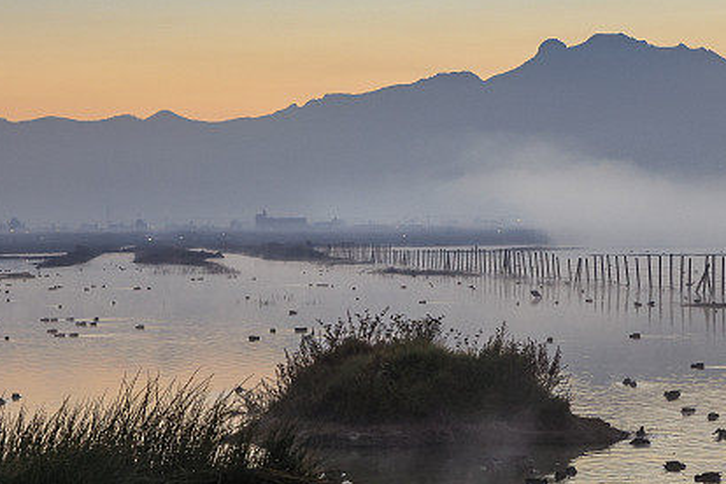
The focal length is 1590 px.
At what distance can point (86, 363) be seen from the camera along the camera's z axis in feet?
220

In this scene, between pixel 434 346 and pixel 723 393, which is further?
pixel 723 393

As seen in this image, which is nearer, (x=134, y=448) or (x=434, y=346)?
(x=134, y=448)

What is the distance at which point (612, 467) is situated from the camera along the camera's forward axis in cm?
3772

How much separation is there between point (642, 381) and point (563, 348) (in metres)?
17.0

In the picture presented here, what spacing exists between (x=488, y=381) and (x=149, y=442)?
59.5 ft

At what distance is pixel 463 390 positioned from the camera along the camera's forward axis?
4245cm

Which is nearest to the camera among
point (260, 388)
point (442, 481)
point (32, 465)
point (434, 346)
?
point (32, 465)

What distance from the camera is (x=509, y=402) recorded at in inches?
1676

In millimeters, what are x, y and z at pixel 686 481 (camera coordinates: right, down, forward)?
(7250, 5363, 35128)

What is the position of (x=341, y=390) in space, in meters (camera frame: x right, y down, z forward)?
(-0.59, 3.99, 42.73)

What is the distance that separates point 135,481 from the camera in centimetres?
2447

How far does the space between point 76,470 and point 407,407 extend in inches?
723

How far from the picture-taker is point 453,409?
138 feet

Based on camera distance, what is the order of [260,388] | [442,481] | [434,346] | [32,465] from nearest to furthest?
[32,465], [442,481], [434,346], [260,388]

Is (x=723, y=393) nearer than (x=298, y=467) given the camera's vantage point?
No

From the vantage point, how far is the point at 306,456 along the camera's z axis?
27.0 m

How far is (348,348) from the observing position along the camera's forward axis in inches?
1760

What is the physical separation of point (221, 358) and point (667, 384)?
20628 millimetres

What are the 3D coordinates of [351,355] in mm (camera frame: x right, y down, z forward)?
(-317, 3163, 44347)

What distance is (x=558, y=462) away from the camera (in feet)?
128

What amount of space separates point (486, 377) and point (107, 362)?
29.0m

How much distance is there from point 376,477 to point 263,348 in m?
38.6
